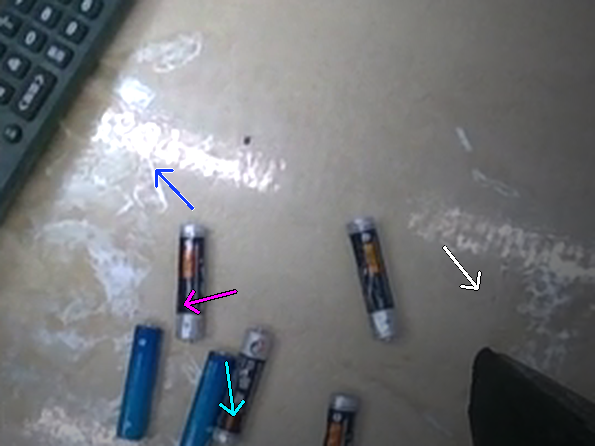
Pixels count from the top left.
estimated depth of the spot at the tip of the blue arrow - 33.0 centimeters
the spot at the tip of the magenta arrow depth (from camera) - 31.2 centimeters
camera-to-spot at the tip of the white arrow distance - 30.0 centimeters
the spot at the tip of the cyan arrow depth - 30.4 centimeters
